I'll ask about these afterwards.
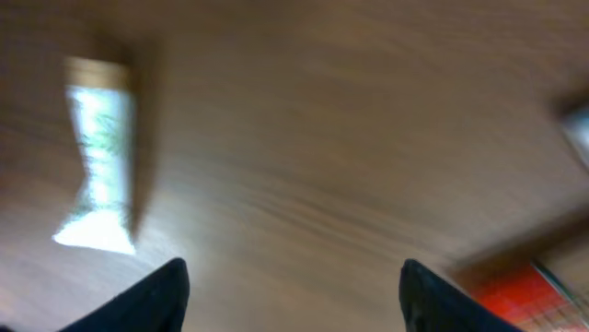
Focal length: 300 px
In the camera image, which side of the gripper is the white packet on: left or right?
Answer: Left
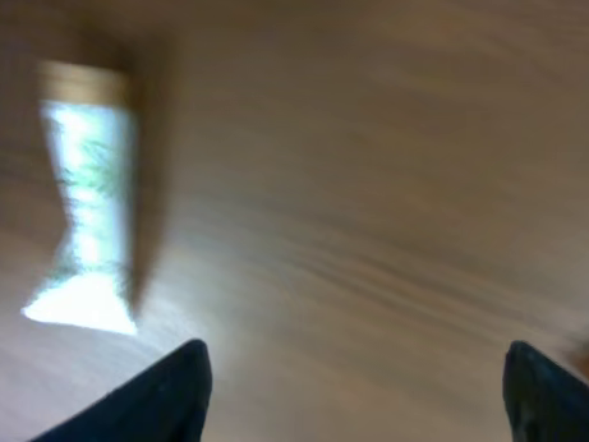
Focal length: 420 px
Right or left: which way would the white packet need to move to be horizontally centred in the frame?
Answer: Right
